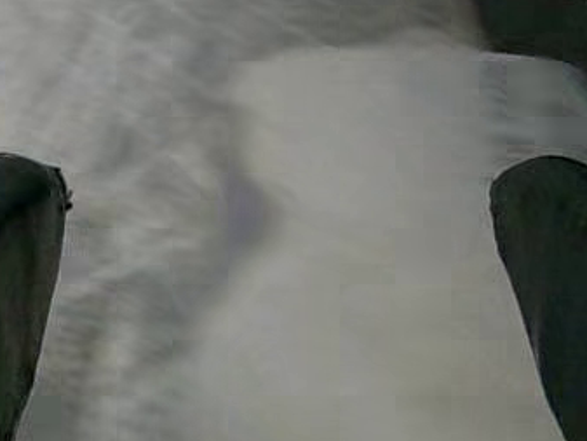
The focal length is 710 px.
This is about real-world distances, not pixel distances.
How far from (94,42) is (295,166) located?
1.450ft

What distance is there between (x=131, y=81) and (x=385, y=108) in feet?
1.207

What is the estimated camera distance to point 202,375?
390mm

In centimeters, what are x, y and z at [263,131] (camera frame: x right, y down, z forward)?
(-2.2, -6.5, 52.1)

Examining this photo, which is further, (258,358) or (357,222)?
(357,222)

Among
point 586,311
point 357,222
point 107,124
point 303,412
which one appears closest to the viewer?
point 586,311

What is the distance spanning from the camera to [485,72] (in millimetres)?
527

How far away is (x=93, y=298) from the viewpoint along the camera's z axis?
0.548 metres

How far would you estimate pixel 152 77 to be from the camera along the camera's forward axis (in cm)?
76.6

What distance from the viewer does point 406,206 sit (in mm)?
413

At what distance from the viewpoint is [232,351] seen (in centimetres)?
38.6

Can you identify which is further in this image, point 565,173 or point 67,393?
point 67,393

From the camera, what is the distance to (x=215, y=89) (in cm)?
76.6

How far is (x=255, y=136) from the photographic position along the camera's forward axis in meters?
0.521

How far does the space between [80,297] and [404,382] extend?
297 millimetres

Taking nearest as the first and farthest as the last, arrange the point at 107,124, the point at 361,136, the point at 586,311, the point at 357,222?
the point at 586,311 → the point at 357,222 → the point at 361,136 → the point at 107,124

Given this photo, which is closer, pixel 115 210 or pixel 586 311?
pixel 586 311

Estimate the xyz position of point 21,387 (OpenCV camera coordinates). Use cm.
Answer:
(-3.4, 2.1, 8.8)

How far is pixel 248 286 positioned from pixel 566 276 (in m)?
0.325

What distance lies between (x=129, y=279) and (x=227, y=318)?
0.189 meters

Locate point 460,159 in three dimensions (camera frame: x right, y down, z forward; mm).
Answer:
(100, -37, 439)

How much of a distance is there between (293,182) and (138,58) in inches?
16.14

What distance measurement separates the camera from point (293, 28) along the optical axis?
884 millimetres
